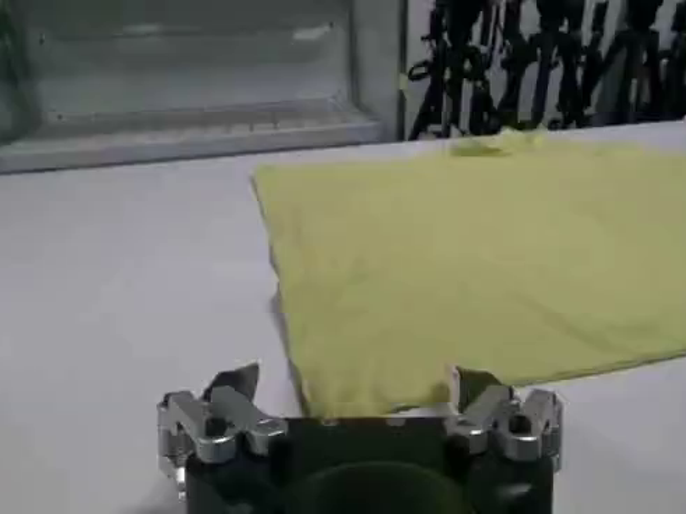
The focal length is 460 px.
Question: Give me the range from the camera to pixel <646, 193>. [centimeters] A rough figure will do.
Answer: 47 centimeters

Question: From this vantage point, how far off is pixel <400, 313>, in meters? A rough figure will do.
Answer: 0.29 meters

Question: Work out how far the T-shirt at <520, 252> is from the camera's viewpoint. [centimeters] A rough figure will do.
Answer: 36 centimeters

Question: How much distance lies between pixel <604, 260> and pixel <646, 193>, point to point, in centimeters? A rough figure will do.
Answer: 18 centimeters

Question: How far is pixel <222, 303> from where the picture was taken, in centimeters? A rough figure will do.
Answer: 31 centimeters

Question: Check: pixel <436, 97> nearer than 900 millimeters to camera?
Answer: No

